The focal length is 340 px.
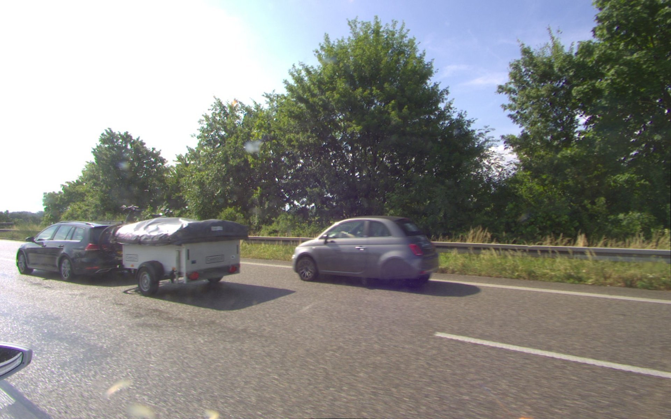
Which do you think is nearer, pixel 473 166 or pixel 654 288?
pixel 654 288

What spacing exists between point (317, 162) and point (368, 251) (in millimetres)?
10461

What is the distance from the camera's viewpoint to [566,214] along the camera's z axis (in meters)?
11.0

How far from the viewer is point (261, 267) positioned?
10452 mm

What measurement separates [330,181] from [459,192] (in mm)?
6117

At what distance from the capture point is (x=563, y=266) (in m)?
8.15

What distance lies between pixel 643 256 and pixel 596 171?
5278 mm

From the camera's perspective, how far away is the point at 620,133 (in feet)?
41.2

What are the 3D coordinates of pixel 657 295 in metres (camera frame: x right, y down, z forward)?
(6.28, 1.50, 6.69)

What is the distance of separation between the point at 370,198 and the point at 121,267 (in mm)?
11012

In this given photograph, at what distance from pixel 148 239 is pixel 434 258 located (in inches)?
216

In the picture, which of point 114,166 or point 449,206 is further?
point 114,166

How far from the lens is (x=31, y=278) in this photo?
882 centimetres

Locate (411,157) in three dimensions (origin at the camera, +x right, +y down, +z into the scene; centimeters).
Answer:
(325, -243, 1477)

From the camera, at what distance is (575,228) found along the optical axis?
11.3 m

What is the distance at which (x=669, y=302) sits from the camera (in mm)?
6058

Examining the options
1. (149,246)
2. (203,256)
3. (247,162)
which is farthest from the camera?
(247,162)

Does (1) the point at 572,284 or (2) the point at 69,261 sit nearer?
(1) the point at 572,284

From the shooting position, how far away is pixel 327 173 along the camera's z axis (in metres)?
16.9

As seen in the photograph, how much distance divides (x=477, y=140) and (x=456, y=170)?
2656 millimetres

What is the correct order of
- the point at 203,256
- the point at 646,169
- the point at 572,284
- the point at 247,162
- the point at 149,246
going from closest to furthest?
the point at 203,256 < the point at 149,246 < the point at 572,284 < the point at 646,169 < the point at 247,162

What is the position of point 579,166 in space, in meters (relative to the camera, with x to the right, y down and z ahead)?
(7.84, -1.54, 11.06)

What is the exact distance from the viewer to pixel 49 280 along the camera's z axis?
8492 mm
